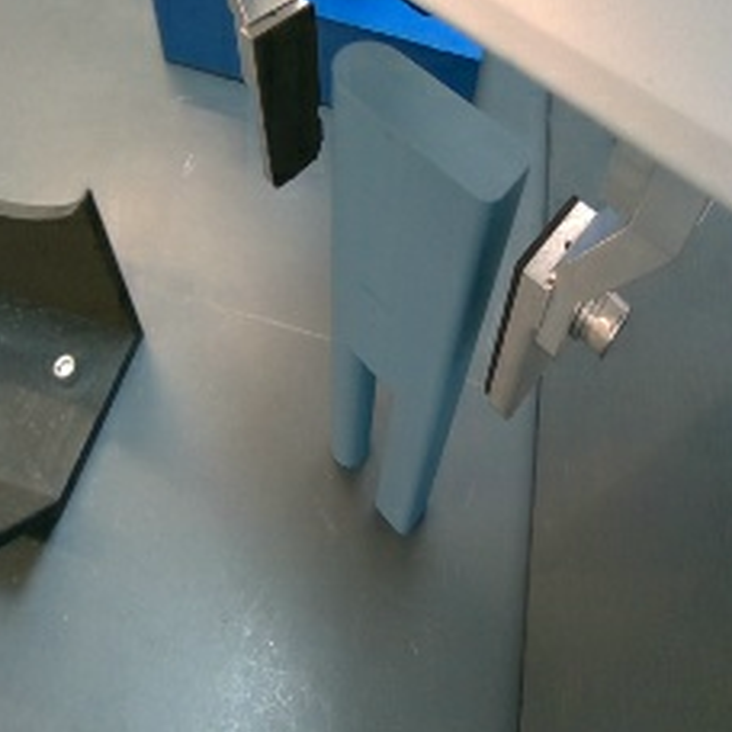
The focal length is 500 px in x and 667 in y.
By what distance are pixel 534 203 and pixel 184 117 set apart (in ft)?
0.80

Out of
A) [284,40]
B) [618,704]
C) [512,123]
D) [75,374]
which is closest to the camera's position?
[284,40]

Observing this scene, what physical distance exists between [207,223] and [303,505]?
0.491ft

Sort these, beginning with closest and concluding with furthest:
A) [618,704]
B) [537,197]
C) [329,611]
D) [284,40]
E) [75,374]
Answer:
[284,40] < [618,704] < [329,611] < [75,374] < [537,197]

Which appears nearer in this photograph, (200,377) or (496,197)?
(496,197)

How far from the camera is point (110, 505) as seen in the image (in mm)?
226

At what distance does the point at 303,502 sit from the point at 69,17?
36.0 cm

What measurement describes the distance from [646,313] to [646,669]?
118mm

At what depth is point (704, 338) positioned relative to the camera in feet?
0.67

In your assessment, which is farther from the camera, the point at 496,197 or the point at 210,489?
the point at 210,489

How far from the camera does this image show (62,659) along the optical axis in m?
0.20

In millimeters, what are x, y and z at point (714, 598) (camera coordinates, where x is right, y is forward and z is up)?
(115, 165, -58)

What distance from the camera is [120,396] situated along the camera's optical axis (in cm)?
25.0

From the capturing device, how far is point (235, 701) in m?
0.20

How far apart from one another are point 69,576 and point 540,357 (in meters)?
0.20

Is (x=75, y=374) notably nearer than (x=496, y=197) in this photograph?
No

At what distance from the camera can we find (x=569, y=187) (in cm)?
32.4

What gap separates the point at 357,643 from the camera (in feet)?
0.69

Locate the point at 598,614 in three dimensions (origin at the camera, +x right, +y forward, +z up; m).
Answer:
(0.088, 0.190, -0.071)

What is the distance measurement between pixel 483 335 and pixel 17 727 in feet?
0.80

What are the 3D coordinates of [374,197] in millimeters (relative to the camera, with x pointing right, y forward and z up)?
(2, 130, 33)

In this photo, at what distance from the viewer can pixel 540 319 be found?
116 millimetres

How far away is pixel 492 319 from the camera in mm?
284
